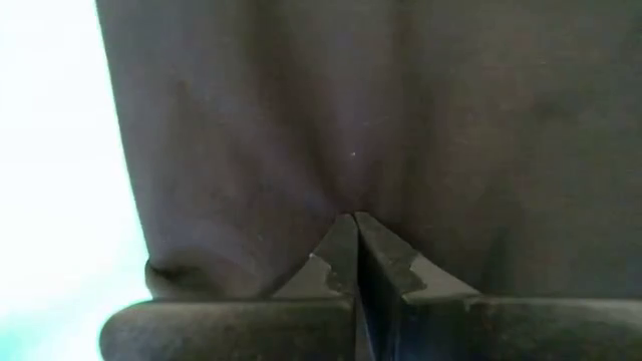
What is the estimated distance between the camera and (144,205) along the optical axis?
0.123m

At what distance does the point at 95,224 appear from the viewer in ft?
0.409

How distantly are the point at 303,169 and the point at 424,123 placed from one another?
0.044 meters

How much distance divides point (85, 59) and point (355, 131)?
0.308 feet

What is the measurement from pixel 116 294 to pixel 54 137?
0.065 metres

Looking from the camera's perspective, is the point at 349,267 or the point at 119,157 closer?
the point at 349,267

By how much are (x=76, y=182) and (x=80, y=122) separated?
0.023 m

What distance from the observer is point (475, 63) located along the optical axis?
0.096m

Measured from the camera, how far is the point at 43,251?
5.10 inches

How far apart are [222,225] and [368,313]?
67 mm

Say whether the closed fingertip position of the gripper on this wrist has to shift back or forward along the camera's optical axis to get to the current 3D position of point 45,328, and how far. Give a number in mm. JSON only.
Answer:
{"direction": "forward", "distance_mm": 31}

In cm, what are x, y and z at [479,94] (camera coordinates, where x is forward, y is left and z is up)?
(9.9, -4.9, 2.6)

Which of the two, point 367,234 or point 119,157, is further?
point 119,157

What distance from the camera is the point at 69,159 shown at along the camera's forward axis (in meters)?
0.118

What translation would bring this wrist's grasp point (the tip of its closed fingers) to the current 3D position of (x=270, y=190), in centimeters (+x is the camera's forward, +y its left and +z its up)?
(1.1, 2.8, 1.5)

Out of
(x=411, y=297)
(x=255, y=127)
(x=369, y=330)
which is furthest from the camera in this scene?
(x=255, y=127)

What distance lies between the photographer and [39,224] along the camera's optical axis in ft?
0.415

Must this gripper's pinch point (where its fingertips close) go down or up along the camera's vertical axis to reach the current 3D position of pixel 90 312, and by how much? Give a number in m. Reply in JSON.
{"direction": "down", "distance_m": 0.037}

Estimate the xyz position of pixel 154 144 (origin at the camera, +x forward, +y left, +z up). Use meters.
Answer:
(0.117, 0.059, 0.013)

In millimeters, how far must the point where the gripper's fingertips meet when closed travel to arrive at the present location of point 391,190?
22

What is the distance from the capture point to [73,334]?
13.9 cm

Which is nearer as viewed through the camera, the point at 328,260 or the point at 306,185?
the point at 328,260

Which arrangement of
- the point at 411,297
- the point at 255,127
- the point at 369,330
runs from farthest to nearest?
the point at 255,127
the point at 369,330
the point at 411,297

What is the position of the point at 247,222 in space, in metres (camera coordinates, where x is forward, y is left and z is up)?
(0.124, 0.027, -0.016)

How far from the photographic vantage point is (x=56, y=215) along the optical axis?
12.5 centimetres

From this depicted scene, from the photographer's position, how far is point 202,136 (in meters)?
0.117

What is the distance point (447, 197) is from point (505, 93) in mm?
37
